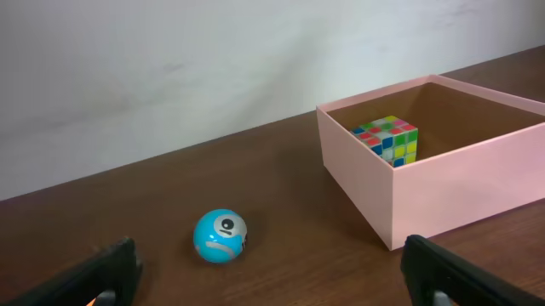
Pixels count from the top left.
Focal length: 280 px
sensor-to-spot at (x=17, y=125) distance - 52 centimetres
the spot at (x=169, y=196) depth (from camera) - 46 centimetres
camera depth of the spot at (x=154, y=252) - 35 centimetres
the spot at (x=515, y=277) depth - 24 centimetres
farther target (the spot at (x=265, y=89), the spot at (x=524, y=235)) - the spot at (x=265, y=89)
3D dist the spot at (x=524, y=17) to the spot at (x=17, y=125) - 114 centimetres
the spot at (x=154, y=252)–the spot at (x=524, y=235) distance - 41 centimetres
